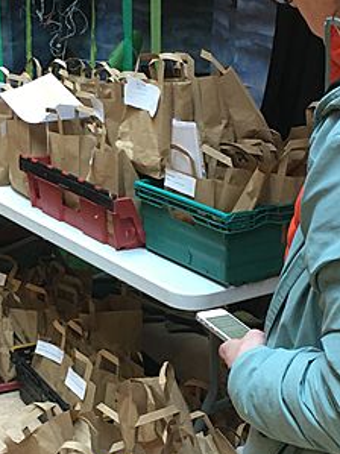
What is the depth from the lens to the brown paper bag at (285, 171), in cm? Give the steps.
Opposite edges: (305, 127), (275, 205)
Real size across the line of sight ~ 19.6 cm
Size in the image = sqrt((305 - 275)**2 + (205 - 127)**2) = 84 px
Focal length ~ 820 px
Depth = focal length * real size / size in the image = 820 * 19.6 / 84 = 191.3 cm
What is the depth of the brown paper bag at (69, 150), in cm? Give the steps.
Opposite edges: (79, 119), (79, 179)
Real size across the line of sight ~ 17.6 cm
Size in the image = 179 - 119 = 60 px
Depth = focal length * real size / size in the image = 820 * 17.6 / 60 = 240.5 cm
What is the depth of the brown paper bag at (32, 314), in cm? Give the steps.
Opposite edges: (28, 283), (30, 344)
Real size across the line of sight ~ 23.4 cm
Size in the image = sqrt((30 - 28)**2 + (344 - 283)**2) = 61 px
Depth = focal length * real size / size in the image = 820 * 23.4 / 61 = 314.6 cm
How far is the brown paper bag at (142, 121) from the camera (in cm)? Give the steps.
Opposite edges: (155, 81), (143, 175)
Real size across the line of sight ~ 24.4 cm
Size in the image = sqrt((155 - 143)**2 + (175 - 81)**2) = 95 px
Depth = focal length * real size / size in the image = 820 * 24.4 / 95 = 210.6 cm
